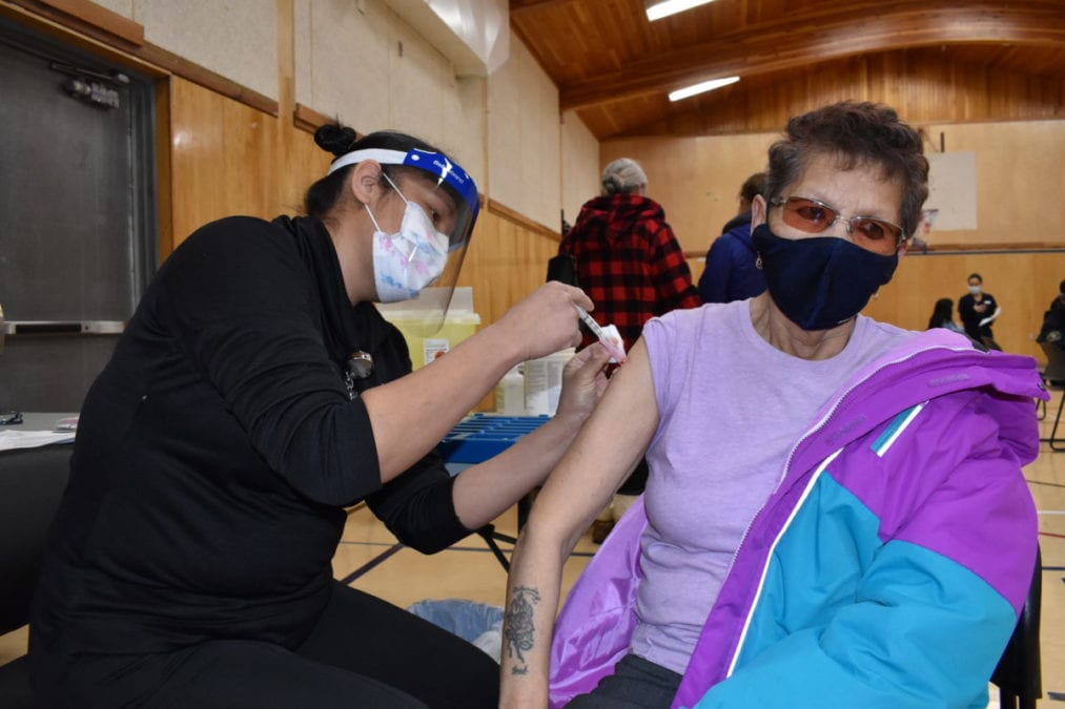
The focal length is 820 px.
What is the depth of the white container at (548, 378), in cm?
258.6
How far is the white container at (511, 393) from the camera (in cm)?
276.4
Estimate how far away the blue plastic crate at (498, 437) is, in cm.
188.3
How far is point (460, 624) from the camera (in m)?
2.33
